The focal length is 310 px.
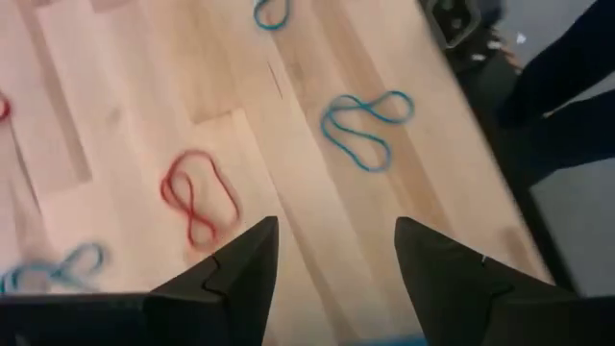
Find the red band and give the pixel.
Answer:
(200, 200)

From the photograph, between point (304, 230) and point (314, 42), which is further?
point (314, 42)

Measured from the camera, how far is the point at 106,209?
0.243 meters

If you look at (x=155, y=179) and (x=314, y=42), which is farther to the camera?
(x=314, y=42)

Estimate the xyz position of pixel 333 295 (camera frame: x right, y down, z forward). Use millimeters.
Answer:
(19, 96, 248)

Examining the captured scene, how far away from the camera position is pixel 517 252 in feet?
0.866

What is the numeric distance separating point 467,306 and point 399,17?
0.282 metres

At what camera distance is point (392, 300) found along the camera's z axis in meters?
0.251

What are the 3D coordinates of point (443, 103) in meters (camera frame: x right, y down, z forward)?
(0.119, -0.065, 0.276)

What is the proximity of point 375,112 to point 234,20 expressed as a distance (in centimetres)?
14.7

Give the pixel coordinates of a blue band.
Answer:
[368, 107]

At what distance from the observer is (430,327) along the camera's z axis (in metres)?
0.083

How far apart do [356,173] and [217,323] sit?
0.218 metres

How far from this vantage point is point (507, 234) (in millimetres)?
265

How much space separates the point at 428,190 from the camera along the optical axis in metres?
0.265

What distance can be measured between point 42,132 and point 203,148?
0.127m

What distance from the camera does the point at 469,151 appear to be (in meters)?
0.272

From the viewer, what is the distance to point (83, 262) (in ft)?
0.775

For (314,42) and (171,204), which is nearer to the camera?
(171,204)
